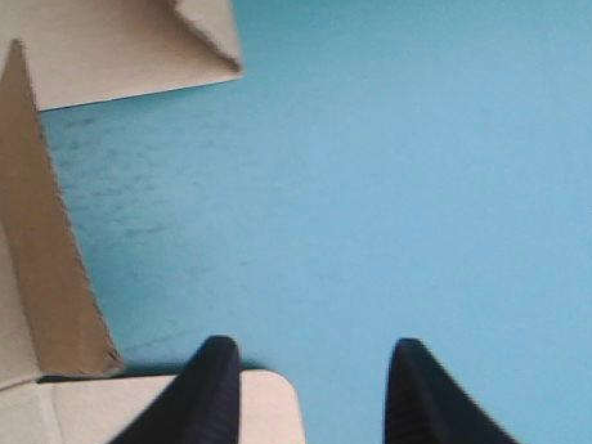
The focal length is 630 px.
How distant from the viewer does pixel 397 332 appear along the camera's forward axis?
0.302 meters

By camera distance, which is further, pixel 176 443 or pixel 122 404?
pixel 122 404

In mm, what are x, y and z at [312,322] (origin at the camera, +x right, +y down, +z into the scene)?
(7, 45, 285)

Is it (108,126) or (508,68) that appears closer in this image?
(108,126)

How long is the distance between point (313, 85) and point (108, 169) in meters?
0.094

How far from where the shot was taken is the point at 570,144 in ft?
1.106

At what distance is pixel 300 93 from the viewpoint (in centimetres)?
27.5

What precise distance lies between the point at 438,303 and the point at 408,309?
0.056 feet

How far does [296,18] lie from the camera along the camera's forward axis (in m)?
0.272

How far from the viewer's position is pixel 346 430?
29.7cm

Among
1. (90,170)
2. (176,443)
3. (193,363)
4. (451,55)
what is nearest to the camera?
(176,443)

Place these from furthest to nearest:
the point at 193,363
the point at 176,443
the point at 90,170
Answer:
the point at 90,170 → the point at 193,363 → the point at 176,443

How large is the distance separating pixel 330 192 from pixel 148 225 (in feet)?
0.265

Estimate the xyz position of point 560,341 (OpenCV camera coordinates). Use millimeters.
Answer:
(144, 65, 346)

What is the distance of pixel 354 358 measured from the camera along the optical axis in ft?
0.968

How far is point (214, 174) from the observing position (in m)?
0.263

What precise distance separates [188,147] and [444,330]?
154 millimetres

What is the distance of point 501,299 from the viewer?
1.070 feet

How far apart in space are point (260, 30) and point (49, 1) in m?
0.081

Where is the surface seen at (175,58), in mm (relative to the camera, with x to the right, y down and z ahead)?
(-48, -65, 253)

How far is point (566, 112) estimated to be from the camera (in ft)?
1.097

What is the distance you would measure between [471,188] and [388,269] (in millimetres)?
60

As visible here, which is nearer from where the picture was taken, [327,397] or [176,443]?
[176,443]
